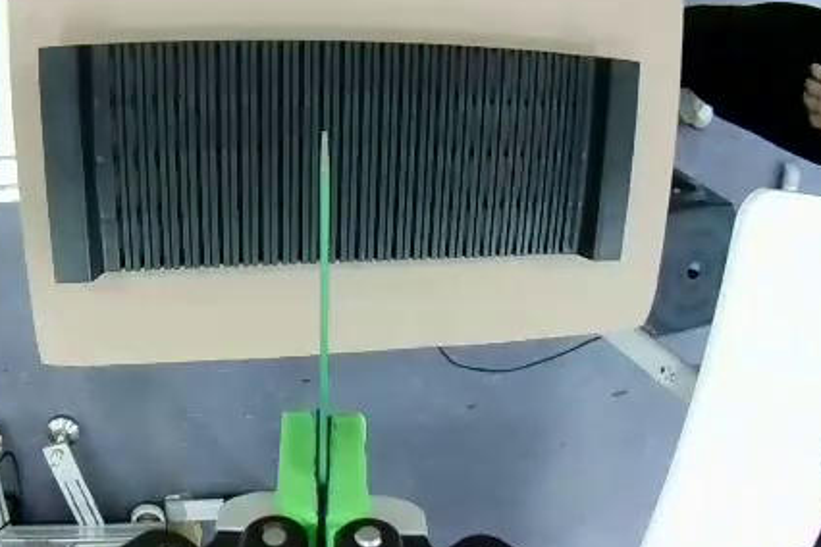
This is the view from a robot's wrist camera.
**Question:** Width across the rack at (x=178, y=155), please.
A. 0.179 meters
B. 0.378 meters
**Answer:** A

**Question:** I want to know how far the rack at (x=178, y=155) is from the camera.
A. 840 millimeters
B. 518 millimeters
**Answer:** B

